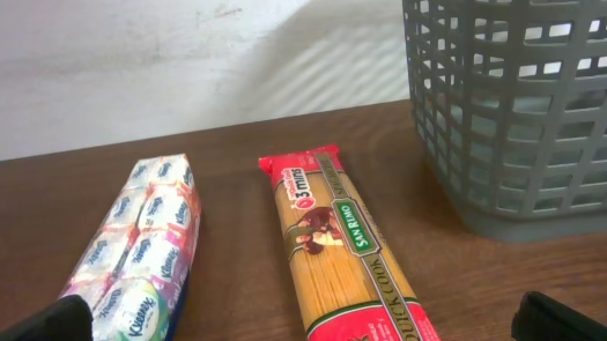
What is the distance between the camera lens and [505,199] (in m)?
0.295

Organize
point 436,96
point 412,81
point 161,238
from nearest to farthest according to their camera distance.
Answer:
point 161,238
point 436,96
point 412,81

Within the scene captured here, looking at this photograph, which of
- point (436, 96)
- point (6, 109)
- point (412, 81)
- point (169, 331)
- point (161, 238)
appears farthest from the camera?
point (6, 109)

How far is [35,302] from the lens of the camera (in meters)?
0.345

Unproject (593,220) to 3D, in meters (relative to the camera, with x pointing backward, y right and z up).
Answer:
(-0.308, 0.252, -0.043)

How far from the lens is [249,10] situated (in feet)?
1.798

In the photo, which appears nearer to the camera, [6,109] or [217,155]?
[217,155]

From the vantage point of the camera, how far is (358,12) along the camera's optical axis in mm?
562

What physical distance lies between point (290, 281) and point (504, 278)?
179mm

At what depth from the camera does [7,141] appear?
1.994ft

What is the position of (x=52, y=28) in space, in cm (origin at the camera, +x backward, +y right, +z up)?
(-53.7, -34.3, 19.4)

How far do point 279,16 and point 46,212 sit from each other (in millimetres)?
400

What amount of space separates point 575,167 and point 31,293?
478 mm

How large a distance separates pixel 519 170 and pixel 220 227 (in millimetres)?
289

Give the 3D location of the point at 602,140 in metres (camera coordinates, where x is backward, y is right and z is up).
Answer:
(-0.250, 0.210, 0.021)

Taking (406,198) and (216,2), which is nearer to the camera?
(406,198)

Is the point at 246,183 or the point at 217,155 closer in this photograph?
the point at 246,183

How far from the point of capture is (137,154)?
58.2cm

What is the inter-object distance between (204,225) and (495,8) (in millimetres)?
330

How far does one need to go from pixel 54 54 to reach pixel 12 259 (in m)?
0.301

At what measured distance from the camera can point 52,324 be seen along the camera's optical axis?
8.3 cm

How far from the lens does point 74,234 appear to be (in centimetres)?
42.8

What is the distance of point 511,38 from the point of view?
0.218m
